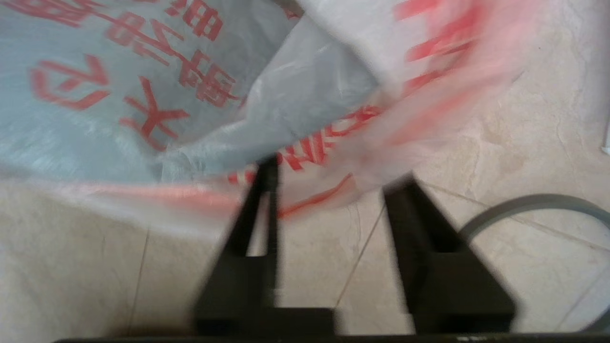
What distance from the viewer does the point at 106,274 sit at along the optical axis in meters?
0.45

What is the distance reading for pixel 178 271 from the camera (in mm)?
433

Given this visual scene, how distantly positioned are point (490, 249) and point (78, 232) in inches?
23.18

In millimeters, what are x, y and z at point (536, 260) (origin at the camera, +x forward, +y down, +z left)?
(411, 123, -320)

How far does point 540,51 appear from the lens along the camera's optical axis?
33.3 centimetres

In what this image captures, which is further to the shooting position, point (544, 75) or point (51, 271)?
point (51, 271)

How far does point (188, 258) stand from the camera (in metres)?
0.43

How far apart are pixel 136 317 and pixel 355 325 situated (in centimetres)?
33.7

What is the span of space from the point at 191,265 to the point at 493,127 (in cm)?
43.9

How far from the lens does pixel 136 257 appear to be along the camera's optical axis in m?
0.43

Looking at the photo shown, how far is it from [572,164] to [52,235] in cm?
72.1

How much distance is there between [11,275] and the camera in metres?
0.49

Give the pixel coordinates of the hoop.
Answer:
(524, 204)

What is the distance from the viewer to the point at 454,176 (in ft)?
1.28

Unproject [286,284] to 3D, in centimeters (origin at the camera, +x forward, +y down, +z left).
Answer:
(42.7, 15.9, 2.7)

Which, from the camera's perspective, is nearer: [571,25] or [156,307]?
[571,25]

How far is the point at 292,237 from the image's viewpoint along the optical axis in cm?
39.9
